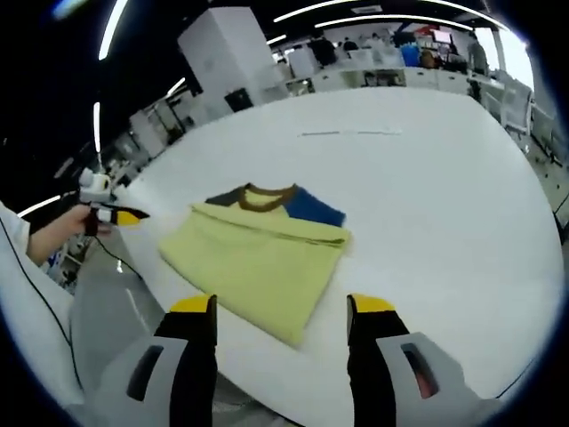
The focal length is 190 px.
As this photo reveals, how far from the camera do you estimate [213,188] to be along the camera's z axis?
0.494 m

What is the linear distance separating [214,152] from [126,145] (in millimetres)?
5597

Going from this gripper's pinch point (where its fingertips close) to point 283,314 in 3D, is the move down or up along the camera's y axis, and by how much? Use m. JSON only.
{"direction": "down", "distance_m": 0.062}

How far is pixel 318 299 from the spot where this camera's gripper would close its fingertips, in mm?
85

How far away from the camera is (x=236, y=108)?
225.5cm

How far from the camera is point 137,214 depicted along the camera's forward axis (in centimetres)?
31.6

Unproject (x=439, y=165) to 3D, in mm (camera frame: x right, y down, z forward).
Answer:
(302, -92, 257)

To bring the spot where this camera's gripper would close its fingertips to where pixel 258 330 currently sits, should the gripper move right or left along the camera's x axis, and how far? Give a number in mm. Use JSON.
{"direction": "left", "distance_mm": 39}

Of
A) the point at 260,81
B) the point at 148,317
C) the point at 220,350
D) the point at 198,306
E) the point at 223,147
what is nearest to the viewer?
the point at 198,306

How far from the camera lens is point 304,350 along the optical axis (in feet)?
0.528

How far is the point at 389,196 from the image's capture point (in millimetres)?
261

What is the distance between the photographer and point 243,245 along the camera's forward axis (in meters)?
0.300

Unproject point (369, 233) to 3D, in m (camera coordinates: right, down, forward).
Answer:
(0.118, 0.026, 0.233)

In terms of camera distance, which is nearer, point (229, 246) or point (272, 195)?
point (229, 246)

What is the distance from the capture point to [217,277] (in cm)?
27.1

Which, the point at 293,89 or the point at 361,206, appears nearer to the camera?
the point at 361,206

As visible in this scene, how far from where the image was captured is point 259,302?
22.0cm

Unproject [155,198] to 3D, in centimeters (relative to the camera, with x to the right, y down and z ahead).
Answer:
(-53.6, -6.5, 67.4)

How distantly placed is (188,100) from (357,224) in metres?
5.871

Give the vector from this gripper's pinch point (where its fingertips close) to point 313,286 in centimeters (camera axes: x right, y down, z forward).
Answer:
(2.6, 2.9, 7.8)

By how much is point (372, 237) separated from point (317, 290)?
0.326ft

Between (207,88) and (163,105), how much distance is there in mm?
2983

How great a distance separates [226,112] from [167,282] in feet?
10.921

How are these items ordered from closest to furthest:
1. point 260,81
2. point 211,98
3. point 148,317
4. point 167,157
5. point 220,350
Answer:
point 220,350 → point 148,317 → point 167,157 → point 260,81 → point 211,98

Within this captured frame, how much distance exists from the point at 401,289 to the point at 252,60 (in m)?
3.315

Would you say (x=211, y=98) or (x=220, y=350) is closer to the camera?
(x=220, y=350)

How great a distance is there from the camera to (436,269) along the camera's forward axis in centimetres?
15.9
